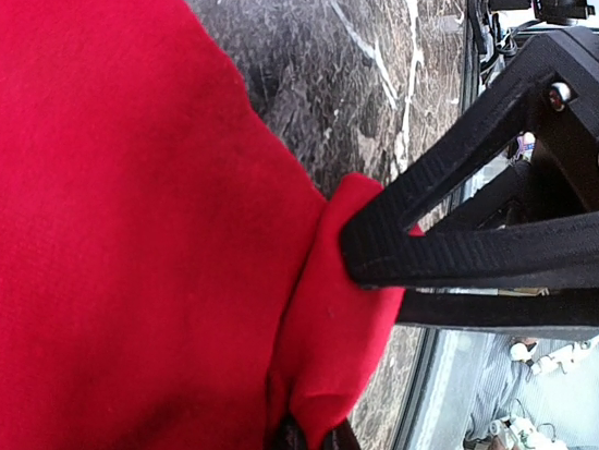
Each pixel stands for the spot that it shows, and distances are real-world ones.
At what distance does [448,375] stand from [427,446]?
2.62 inches

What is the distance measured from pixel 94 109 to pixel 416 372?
0.229 m

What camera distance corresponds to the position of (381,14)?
0.140m

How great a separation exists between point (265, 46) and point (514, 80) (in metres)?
0.062

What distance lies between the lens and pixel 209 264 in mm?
72

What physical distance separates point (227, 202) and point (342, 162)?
0.180 feet

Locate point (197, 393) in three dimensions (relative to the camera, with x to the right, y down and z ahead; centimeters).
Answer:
(-2.1, 3.4, 6.8)

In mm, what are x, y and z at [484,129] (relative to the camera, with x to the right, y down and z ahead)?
(42, -22, 77)

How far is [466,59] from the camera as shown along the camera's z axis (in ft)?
1.002

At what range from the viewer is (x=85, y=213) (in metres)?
0.051

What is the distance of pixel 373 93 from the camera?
5.31 inches

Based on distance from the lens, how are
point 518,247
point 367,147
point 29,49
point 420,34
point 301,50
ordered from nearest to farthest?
point 29,49 < point 518,247 < point 301,50 < point 367,147 < point 420,34

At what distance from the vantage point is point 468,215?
0.375ft

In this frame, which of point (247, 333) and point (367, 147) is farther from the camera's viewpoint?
point (367, 147)

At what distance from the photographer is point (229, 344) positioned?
0.075 m

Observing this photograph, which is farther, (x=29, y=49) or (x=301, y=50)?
(x=301, y=50)

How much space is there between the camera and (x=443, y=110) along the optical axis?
0.742ft

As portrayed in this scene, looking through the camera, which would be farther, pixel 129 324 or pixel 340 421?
pixel 340 421

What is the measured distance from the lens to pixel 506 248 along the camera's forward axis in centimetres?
6.7

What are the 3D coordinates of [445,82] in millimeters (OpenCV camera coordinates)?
(101, -99, 233)

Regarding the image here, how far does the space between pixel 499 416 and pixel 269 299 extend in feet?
3.491

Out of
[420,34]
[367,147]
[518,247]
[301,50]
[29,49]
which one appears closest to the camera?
[29,49]

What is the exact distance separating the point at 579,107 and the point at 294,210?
0.074m
